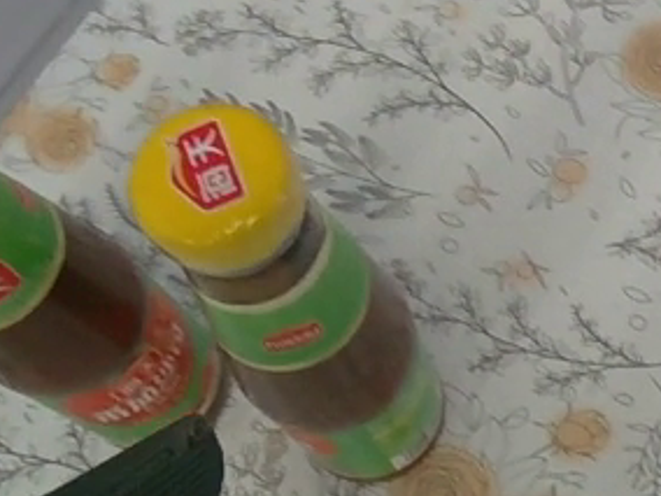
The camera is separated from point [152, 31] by 18.3 in.
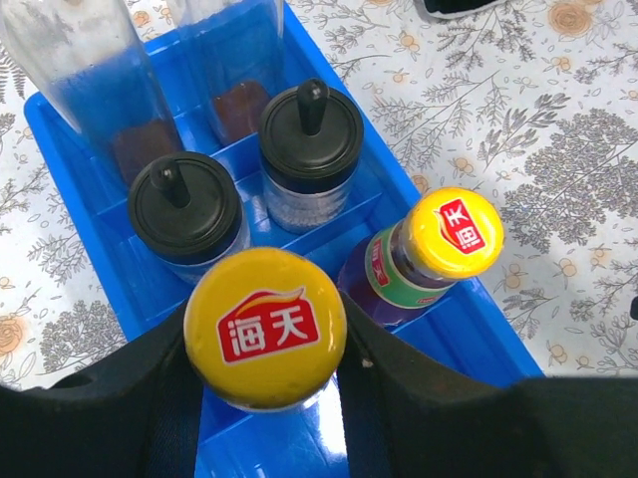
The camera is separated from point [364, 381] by 3.7 in.
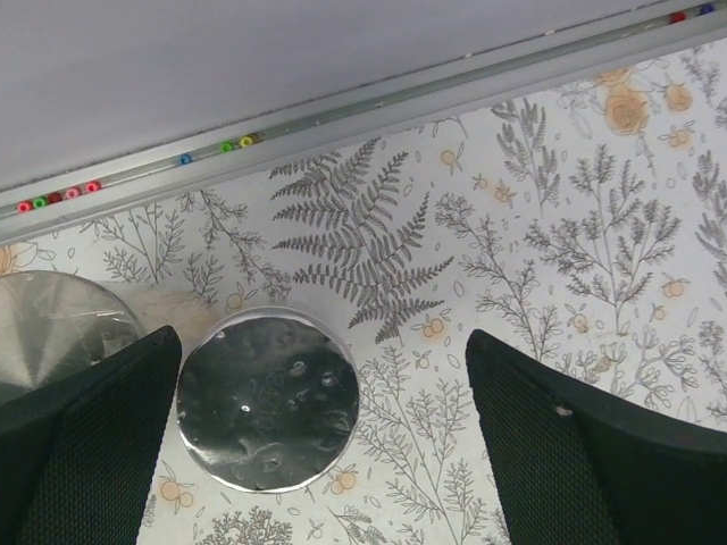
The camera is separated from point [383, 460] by 11.8 in.
